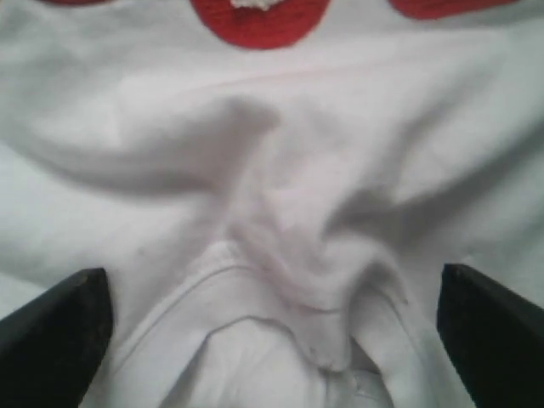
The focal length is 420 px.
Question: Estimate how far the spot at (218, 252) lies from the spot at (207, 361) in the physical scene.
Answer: A straight line from the spot at (207, 361) to the spot at (218, 252) would be 0.036 m long.

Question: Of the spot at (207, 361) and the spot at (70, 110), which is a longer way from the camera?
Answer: Ranking the spot at (207, 361) and the spot at (70, 110) by depth, the farther comes out as the spot at (207, 361).

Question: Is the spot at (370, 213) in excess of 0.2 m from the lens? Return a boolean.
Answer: False

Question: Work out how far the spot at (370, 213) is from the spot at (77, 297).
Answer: As the crow flies, the spot at (370, 213) to the spot at (77, 297) is 0.076 m.

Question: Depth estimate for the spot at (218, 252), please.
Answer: In camera coordinates, the spot at (218, 252) has a depth of 0.130 m.

